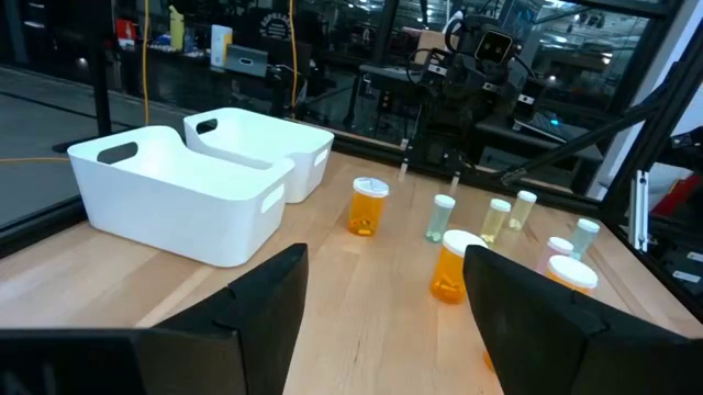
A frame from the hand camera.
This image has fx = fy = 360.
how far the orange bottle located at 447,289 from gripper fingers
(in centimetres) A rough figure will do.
Something like 29 centimetres.
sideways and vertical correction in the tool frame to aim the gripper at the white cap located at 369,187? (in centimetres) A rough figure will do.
The gripper should go 1 centimetre right and 8 centimetres down.
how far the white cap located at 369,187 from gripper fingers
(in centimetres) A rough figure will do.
Something like 34 centimetres.
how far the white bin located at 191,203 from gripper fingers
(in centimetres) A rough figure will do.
Something like 27 centimetres.
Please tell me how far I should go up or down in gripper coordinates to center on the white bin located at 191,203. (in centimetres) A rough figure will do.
It's 6 centimetres down in the gripper's frame.
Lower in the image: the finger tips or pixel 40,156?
The finger tips are lower in the image.
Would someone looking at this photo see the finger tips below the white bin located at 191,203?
Yes.
